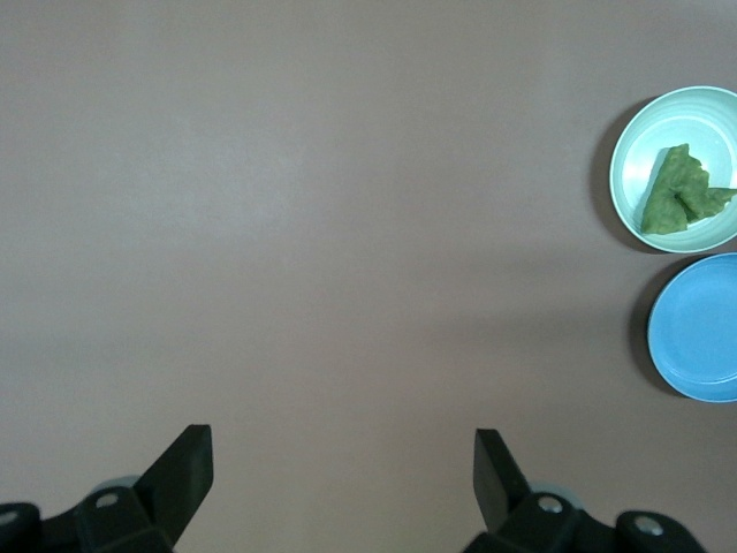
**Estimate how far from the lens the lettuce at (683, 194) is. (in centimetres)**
Roughly 54.5 centimeters

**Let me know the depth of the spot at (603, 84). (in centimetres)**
Roughly 54.8 centimeters

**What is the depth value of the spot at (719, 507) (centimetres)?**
Roughly 62.9 centimeters

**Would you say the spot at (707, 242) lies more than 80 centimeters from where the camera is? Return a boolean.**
False

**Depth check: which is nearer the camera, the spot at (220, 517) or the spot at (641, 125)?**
The spot at (641, 125)

